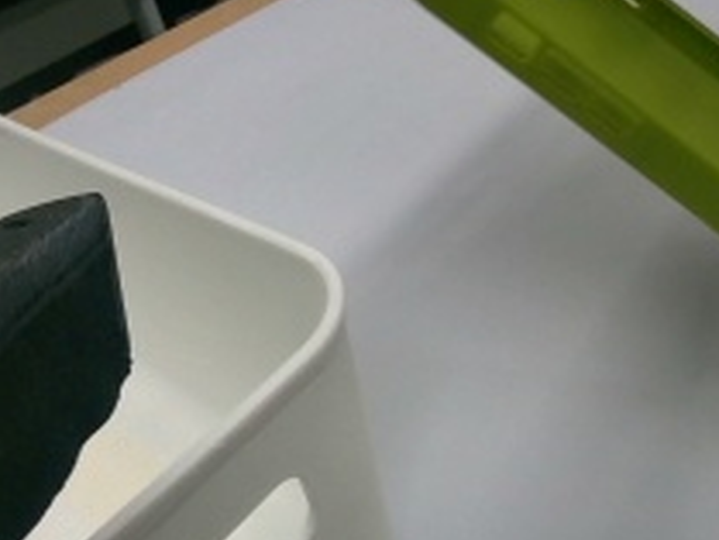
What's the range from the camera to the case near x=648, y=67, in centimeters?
21cm.
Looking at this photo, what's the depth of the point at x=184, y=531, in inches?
5in.
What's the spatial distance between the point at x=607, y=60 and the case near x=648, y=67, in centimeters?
2cm.
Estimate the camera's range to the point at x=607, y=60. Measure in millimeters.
196mm.
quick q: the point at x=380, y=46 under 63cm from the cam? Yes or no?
Yes.
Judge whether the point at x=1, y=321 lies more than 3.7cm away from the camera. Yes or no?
Yes.
